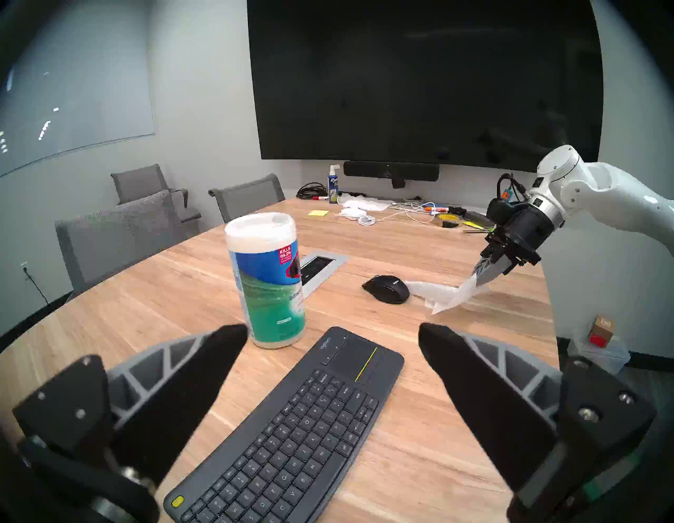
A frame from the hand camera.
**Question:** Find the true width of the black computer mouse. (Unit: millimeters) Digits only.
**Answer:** 82

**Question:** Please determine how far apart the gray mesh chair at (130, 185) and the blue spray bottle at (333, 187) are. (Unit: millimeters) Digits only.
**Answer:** 1911

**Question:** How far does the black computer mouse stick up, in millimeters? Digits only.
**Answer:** 43

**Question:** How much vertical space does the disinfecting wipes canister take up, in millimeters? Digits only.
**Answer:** 213

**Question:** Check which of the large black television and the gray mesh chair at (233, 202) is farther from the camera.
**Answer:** gray mesh chair

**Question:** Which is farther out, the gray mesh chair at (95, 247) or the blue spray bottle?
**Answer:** blue spray bottle

